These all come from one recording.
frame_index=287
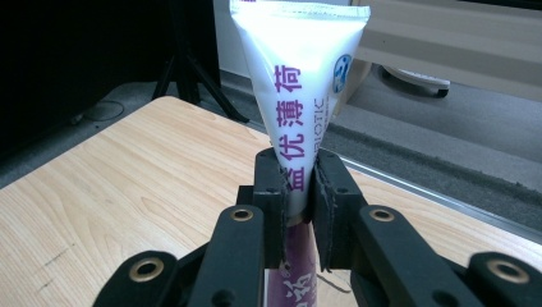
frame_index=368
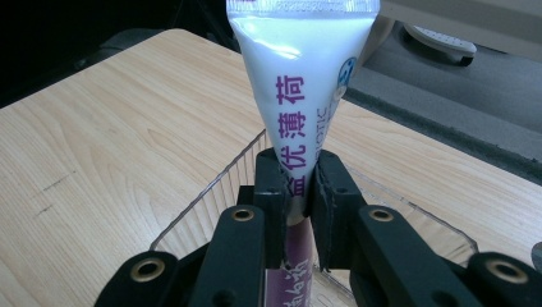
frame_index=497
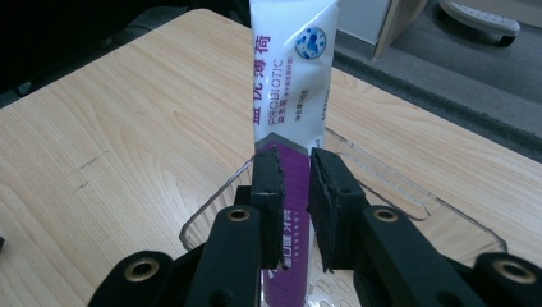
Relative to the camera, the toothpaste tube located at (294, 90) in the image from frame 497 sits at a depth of 0.10 m.
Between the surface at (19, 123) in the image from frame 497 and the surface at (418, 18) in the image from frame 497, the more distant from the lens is the surface at (418, 18) in the image from frame 497.
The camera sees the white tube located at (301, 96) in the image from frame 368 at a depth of 0.08 m.
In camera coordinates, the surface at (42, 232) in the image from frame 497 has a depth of 0.23 m.
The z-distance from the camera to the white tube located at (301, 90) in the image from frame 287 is 0.08 m.
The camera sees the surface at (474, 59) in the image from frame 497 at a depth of 1.29 m.
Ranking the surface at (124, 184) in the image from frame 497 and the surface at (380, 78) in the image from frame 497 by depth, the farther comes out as the surface at (380, 78) in the image from frame 497.
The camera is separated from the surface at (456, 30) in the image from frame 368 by 1.00 m.
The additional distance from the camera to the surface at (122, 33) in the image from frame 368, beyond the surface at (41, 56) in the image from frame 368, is 0.21 m.
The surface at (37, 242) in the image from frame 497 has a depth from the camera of 0.23 m.
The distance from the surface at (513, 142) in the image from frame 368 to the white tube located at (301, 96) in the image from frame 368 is 1.43 m.
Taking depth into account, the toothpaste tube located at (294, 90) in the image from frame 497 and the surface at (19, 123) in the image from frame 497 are 0.35 m apart.
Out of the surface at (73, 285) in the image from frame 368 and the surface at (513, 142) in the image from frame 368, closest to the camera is the surface at (73, 285) in the image from frame 368.
